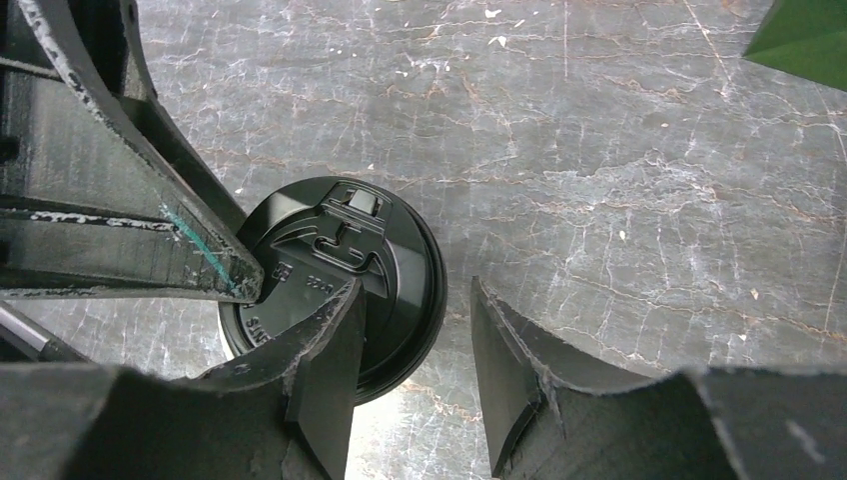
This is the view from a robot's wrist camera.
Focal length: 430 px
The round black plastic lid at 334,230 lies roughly 4.1 centimetres from the fingertips.
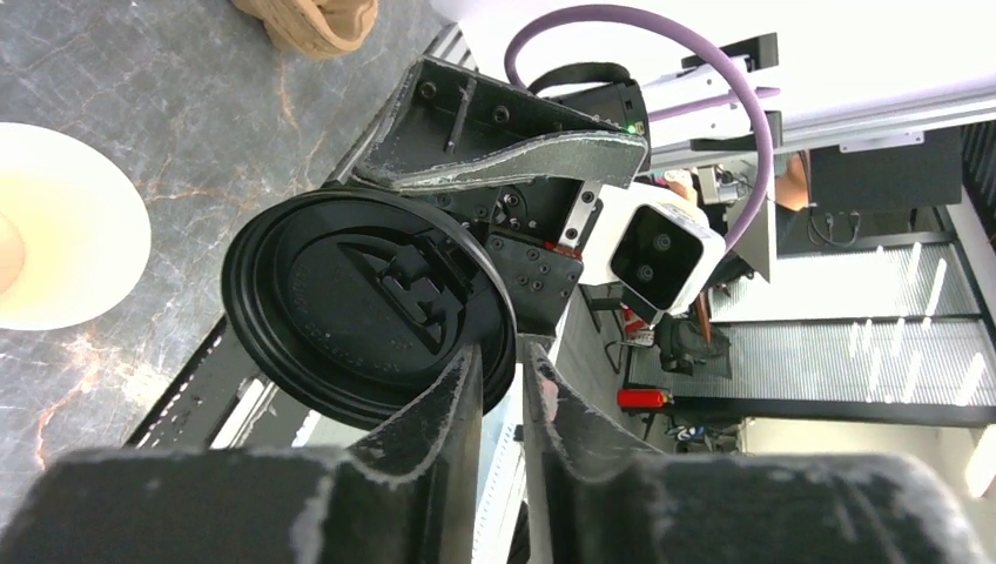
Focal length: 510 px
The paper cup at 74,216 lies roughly 23.6 centimetres from the fingertips.
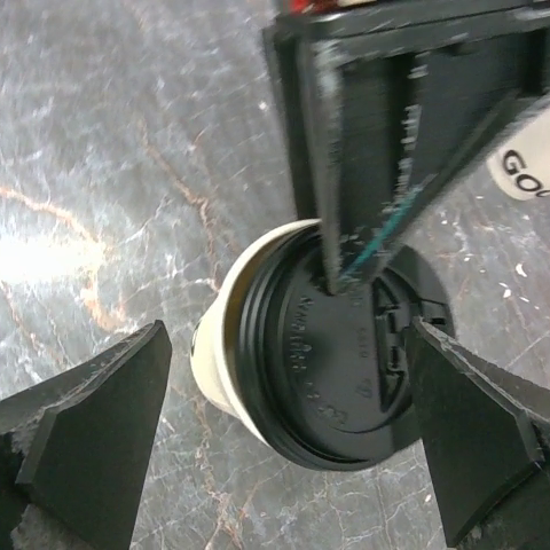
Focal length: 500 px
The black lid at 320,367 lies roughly 2.0 centimetres from the fingertips.
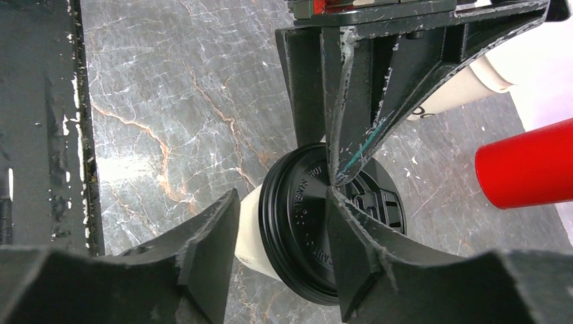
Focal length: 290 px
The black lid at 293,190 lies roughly 0.7 centimetres from the fingertips.
